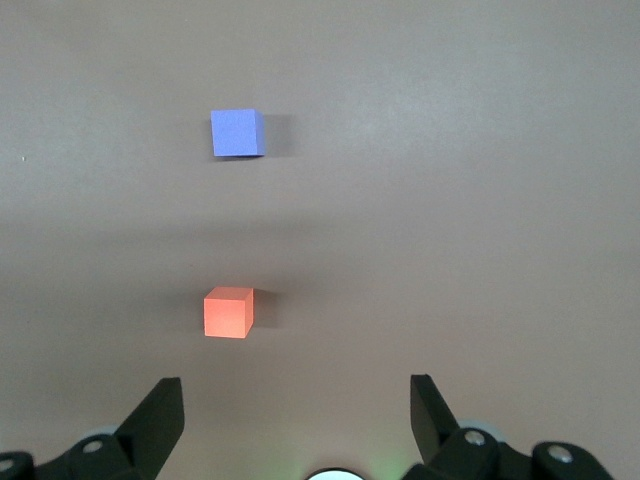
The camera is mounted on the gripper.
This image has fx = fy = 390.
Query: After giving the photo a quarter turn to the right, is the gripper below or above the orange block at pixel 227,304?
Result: below
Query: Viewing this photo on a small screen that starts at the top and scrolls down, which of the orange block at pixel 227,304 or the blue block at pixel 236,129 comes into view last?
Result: the orange block
